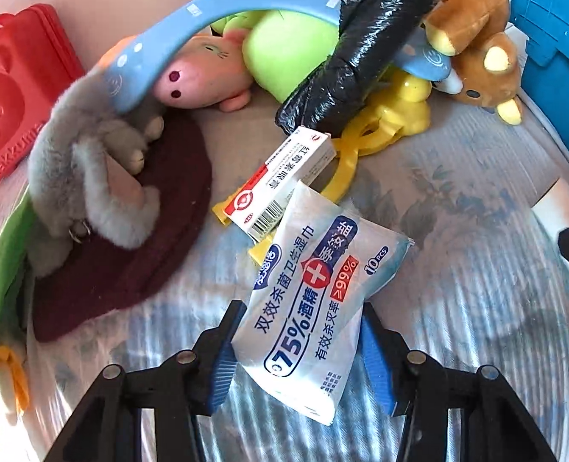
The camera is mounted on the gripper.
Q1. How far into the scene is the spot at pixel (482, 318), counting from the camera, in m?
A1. 0.115 m.

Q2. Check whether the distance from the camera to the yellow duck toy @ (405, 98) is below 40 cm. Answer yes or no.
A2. Yes.

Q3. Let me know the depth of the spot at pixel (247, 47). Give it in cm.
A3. 16.2 cm.

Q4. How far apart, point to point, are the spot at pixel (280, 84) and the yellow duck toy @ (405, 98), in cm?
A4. 9.4 cm.

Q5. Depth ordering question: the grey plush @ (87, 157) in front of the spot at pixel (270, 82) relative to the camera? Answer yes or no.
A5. Yes.

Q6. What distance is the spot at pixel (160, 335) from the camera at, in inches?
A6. 5.1 in.

